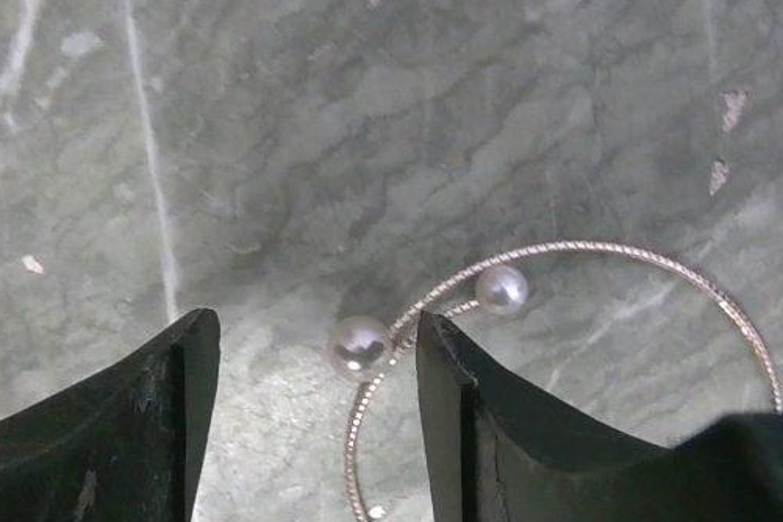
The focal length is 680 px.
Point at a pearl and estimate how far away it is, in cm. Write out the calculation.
Location: (361, 346)
Opposite edges: (327, 348), (393, 348)
Apparent size = 393 - 327 = 66 px
Actual size ≈ 1.6 cm
Depth = focal length × actual size / apparent size = 680 × 1.6 / 66 = 16.5 cm
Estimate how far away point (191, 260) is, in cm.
16.2
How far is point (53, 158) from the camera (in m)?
0.157
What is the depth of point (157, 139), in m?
0.154
